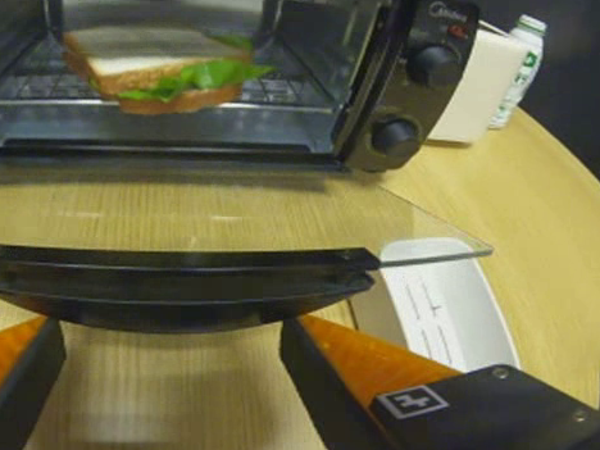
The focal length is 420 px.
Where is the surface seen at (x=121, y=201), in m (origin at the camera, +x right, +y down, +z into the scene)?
(-0.130, -0.018, 0.287)

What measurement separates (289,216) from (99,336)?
0.172m

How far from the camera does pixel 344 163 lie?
32.8cm

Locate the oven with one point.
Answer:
(431, 76)

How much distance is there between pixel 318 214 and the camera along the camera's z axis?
33.3cm

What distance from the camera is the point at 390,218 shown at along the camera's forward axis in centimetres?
35.4

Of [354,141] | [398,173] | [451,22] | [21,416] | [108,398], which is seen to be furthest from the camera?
[398,173]

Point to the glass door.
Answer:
[149,213]

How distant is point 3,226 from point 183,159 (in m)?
0.146

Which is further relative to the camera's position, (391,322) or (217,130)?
(217,130)

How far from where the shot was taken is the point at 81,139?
0.281 m

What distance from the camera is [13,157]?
25.7cm

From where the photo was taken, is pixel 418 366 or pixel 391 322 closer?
pixel 418 366

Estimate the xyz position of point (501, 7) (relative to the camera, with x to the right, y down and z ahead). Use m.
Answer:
(0.485, -0.493, 0.716)

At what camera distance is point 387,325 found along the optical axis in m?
0.233

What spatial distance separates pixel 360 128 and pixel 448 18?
0.112 m

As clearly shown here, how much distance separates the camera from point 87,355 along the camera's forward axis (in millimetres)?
197

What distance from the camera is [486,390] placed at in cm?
9.0

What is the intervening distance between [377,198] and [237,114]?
14.8 cm
